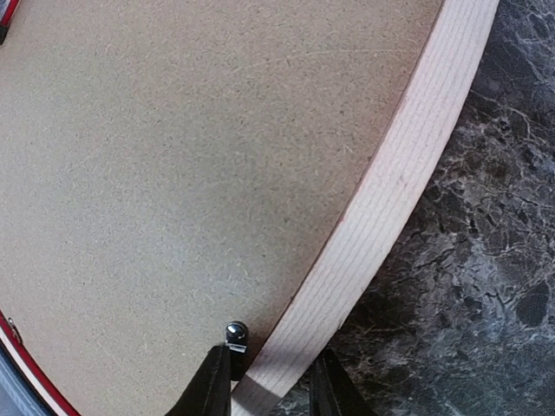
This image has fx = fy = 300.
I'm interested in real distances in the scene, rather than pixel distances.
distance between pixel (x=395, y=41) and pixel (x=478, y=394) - 13.8 cm.
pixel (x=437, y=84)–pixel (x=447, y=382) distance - 10.6 cm.
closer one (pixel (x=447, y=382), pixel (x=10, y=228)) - Pixel (x=447, y=382).
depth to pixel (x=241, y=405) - 9.2 cm.
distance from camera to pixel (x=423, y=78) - 7.3 cm.
